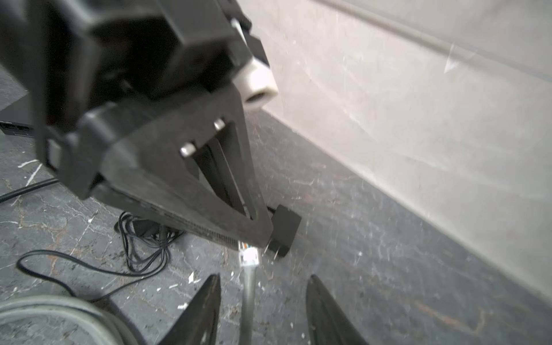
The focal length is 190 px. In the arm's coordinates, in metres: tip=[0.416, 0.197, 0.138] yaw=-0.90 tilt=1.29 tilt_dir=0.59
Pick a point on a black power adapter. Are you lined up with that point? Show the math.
Black power adapter: pixel (283, 232)
Where the gripper would land, going straight down: (224, 334)
Error right in the picture: about 0.054 m
Error up in the picture: about 0.089 m
Picture right, in the arm's axes = (cos(yaw), sin(yaw)) = (cos(-0.90), sin(-0.90)) = (0.622, -0.783)
Picture up, in the arm's axes = (-sin(yaw), cos(yaw)) = (0.783, 0.622)
Move = error right * picture right + error up * picture up = 0.054 * (0.622, -0.783) + 0.089 * (0.783, 0.622) = (0.103, 0.013) m
Target = tip + move = (0.416, 0.197) + (0.103, 0.013) = (0.519, 0.210) m
Length of the move = sqrt(0.103^2 + 0.013^2) = 0.104 m
Lined up (within 0.02 m)? 0.104 >= 0.02, so no
